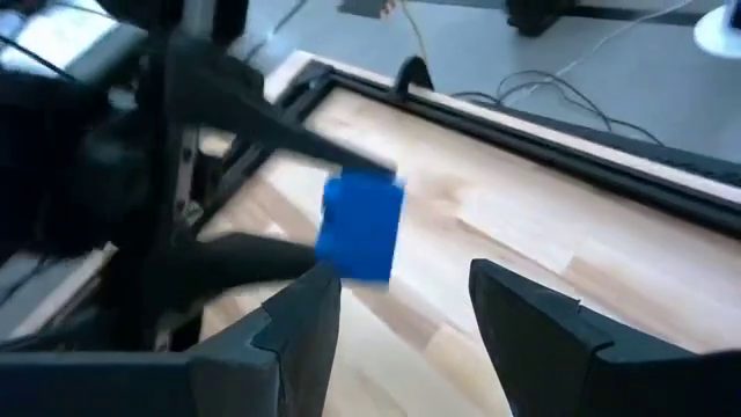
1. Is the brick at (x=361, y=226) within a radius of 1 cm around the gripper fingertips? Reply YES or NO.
NO
